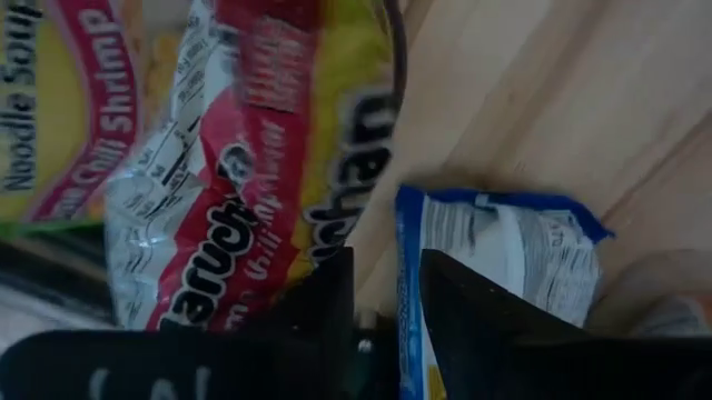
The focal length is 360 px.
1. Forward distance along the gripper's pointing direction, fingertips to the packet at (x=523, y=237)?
5.2 cm from the fingertips.
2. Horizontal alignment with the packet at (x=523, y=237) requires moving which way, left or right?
Hmm, right.
